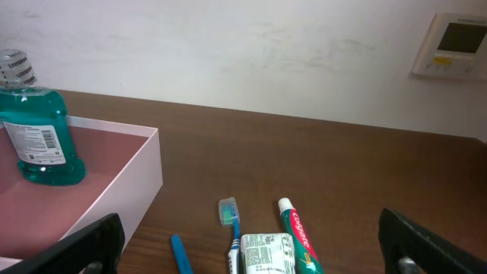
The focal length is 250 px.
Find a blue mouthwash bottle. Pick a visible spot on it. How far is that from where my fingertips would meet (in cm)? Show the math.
Where the fingertips would meet: pixel (240, 226), depth ≈ 9.5 cm
Blue mouthwash bottle: pixel (33, 106), depth ≈ 27.6 cm
Ahead = object depth − fingertip depth = 27.6 − 9.5 = 18.1 cm
Right of the fingertips ≈ -23.5 cm
Down from the fingertips ≈ -6.8 cm
Total distance = √(ahead² + right² + down²) = √(18.1² + (-23.5)² + (-6.8)²) = 30.4 cm
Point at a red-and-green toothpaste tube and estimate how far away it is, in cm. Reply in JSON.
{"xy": [307, 259], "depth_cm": 25.5}
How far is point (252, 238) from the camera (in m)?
0.259
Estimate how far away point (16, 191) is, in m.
0.322
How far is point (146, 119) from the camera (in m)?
0.543
